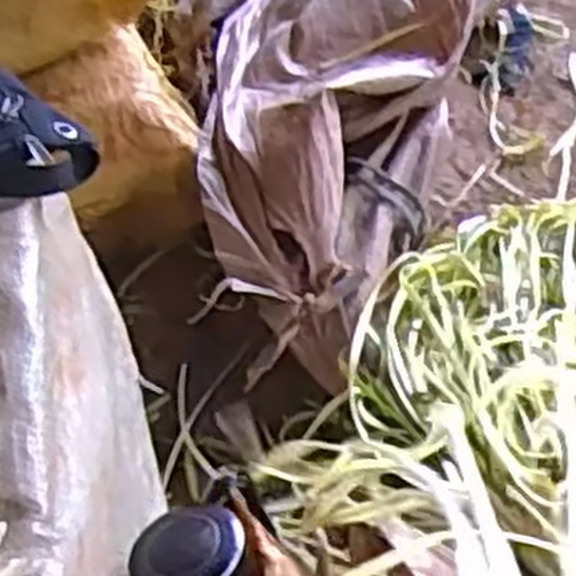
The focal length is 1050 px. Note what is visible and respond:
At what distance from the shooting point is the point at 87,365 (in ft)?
2.281

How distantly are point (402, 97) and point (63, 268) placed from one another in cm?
37.9

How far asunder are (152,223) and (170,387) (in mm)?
176

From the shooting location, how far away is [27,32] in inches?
35.34

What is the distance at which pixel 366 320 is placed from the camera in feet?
2.786

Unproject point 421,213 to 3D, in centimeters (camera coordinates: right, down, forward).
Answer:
(11.7, -6.6, 92.0)

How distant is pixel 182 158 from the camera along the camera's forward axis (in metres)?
0.896

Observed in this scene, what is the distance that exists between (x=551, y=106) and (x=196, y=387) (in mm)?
474

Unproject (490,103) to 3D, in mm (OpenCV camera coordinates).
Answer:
(207, -188, 1063)

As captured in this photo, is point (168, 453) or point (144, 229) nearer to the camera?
point (168, 453)

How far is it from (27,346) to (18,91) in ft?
0.670

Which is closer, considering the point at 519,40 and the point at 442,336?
the point at 442,336

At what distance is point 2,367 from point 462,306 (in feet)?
1.286

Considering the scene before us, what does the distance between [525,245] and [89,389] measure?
41.8cm

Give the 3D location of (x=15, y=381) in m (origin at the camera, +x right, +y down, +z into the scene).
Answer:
(-0.155, 0.053, 0.606)

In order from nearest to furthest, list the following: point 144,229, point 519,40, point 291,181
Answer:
point 291,181 → point 144,229 → point 519,40

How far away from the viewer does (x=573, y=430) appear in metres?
0.704

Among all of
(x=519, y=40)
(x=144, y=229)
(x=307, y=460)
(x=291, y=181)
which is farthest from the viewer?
(x=519, y=40)

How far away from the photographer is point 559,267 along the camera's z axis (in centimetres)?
88.6

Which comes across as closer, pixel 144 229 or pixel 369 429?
pixel 369 429

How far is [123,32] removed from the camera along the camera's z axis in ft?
3.103

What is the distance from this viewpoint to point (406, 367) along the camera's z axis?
2.679ft

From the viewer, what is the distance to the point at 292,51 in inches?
40.76
